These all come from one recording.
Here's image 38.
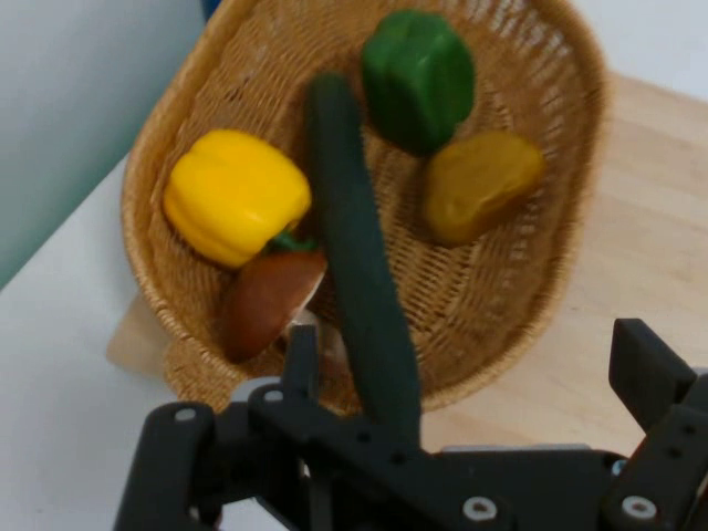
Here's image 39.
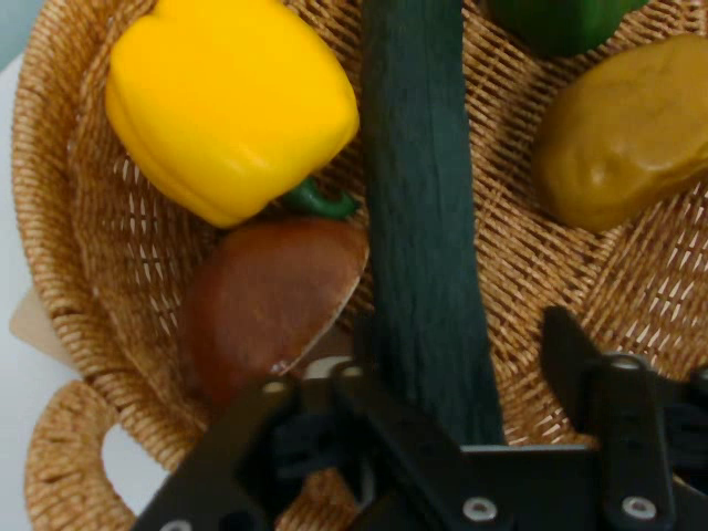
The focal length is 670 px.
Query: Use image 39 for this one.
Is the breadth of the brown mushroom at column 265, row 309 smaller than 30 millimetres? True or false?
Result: False
